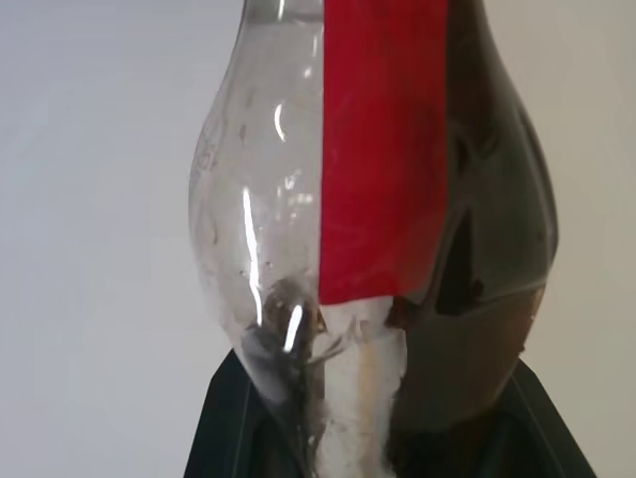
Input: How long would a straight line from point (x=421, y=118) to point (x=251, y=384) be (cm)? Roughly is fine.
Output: 5 cm
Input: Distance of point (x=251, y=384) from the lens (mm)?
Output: 65 mm
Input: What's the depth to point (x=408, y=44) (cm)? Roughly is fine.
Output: 7 cm
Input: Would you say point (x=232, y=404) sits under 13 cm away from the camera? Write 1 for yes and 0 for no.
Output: 1
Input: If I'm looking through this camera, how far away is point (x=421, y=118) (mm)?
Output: 69 mm
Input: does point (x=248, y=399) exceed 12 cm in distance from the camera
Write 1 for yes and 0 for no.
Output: 0
